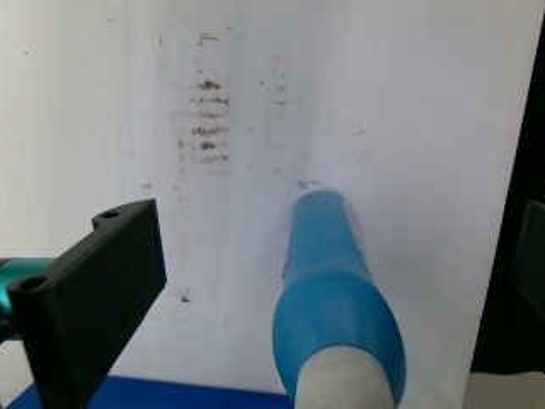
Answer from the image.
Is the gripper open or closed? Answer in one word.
Open
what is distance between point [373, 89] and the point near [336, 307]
19.0 centimeters
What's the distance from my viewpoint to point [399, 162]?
28.0 centimeters
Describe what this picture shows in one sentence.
A blue object with a rounded bulge and a whitish end lies over a pale surface with brown marks, with black gripper parts at the left and right edges.
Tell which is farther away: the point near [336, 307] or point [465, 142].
point [465, 142]
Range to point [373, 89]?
27.0 centimeters
